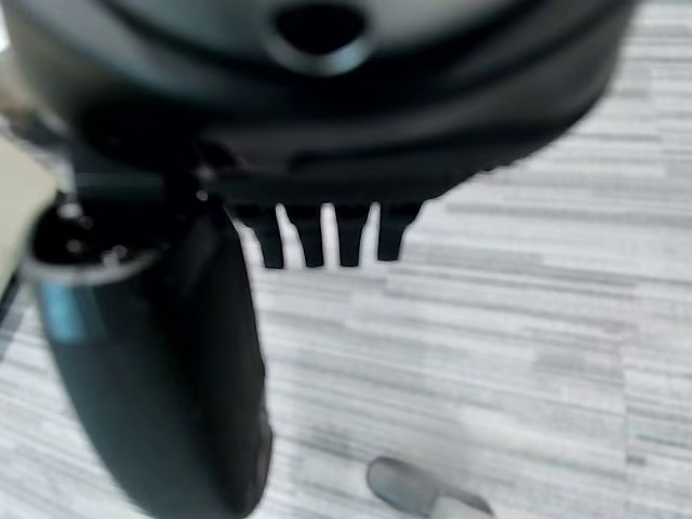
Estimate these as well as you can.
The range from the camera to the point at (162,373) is 7.8cm.
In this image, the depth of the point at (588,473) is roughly 49.5cm.
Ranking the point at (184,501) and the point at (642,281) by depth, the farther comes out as the point at (642,281).
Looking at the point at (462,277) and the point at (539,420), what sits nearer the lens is the point at (539,420).
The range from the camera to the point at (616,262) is 59.1cm.
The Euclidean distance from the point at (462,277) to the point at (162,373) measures 63.0cm.
